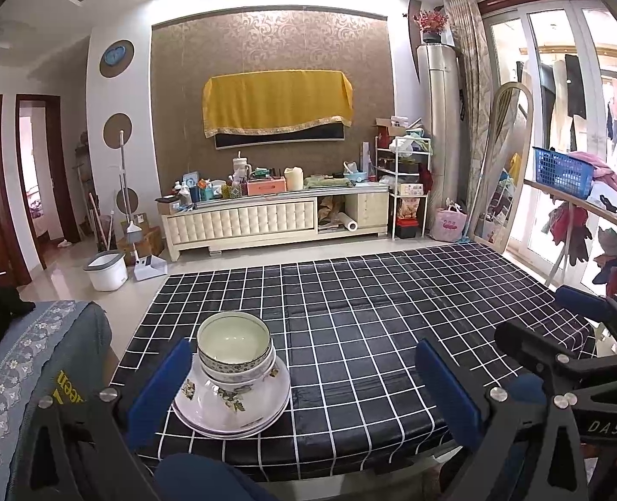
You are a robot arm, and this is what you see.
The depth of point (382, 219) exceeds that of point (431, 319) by 1.56 m.
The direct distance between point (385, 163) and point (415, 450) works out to 2.09 m.
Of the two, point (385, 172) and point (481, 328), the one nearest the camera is point (481, 328).
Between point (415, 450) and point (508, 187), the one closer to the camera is point (415, 450).
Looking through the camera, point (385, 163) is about 2.05 m away.
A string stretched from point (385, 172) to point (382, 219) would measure 0.40 m.
